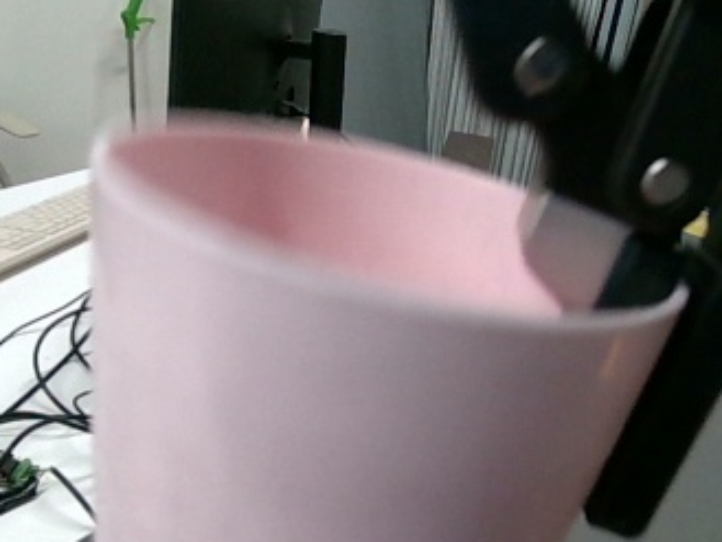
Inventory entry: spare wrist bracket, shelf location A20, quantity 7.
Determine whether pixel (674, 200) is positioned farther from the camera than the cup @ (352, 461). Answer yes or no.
yes

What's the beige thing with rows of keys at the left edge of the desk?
a computer keyboard

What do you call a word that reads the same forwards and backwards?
a palindrome

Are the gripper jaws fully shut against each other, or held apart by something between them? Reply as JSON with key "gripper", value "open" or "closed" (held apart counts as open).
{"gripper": "open"}

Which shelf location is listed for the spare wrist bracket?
The spare wrist bracket is listed at shelf location A20.

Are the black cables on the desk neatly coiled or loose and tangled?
loose and tangled

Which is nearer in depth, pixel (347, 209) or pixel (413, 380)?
pixel (413, 380)

